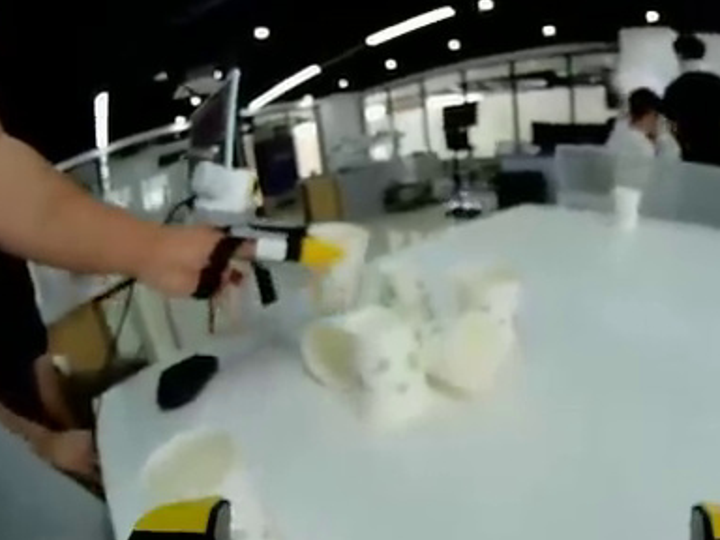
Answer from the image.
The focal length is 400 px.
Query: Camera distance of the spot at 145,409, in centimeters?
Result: 42.1
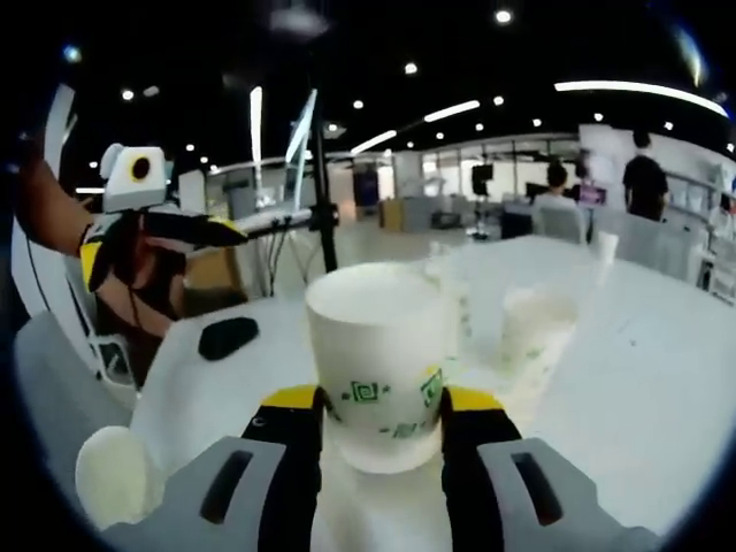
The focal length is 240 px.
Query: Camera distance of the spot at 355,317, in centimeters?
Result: 7.5
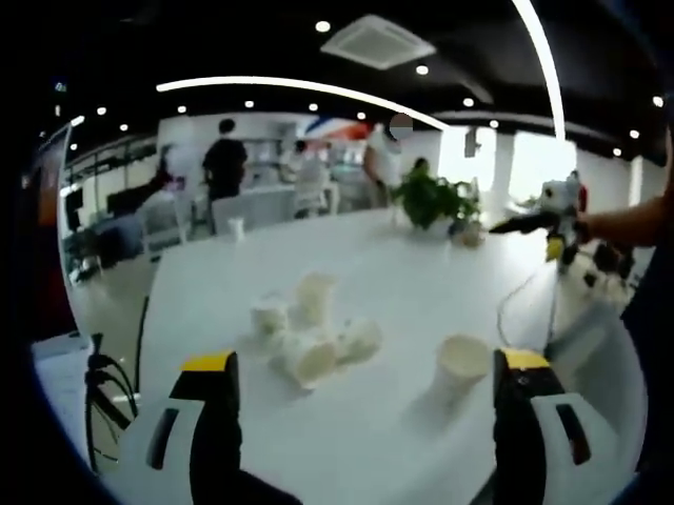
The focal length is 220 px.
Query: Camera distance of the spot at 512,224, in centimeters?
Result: 36.0
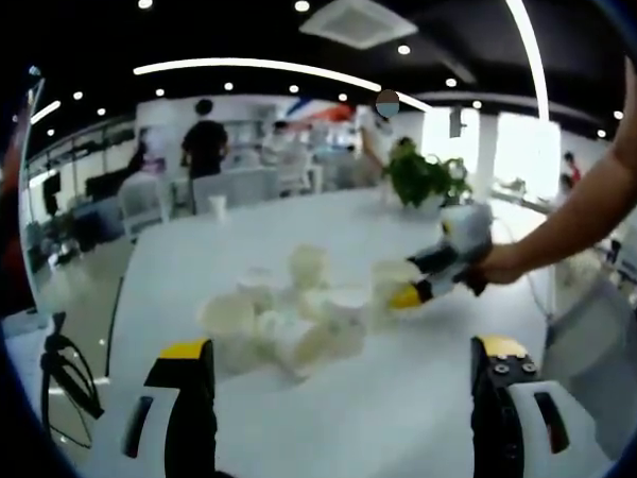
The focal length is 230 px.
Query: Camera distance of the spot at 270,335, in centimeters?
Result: 24.9
